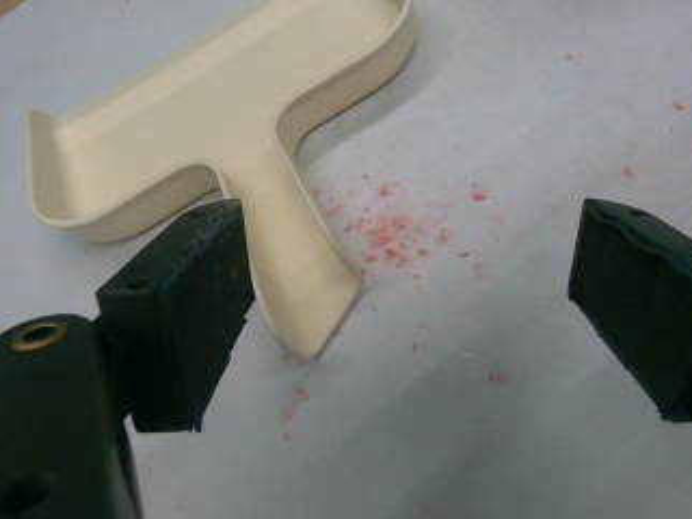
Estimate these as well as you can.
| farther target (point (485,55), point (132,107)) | Point (132,107) |
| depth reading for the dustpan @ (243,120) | 0.206 metres |
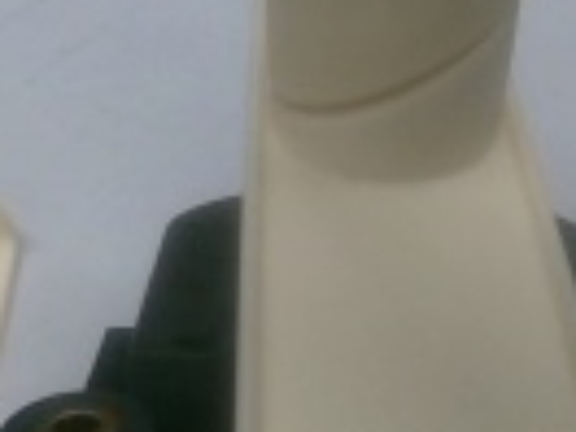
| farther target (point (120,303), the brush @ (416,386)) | Point (120,303) |
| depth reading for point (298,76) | 0.099 metres |
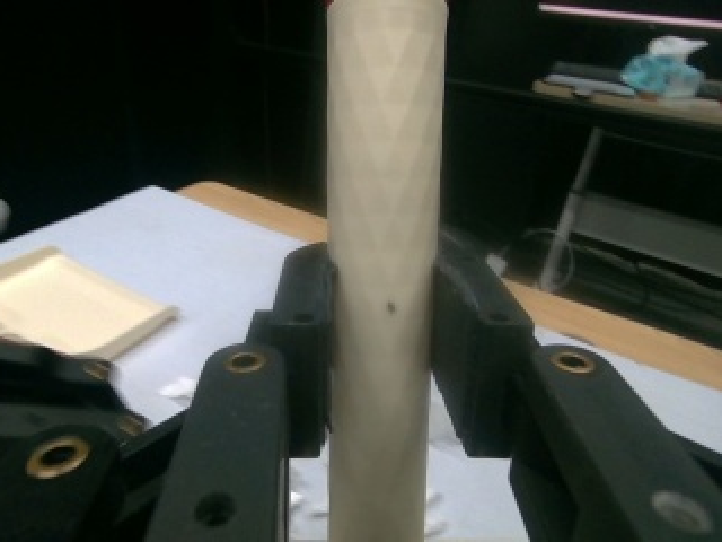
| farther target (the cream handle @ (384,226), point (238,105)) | Point (238,105) |
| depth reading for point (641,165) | 1.462 metres |
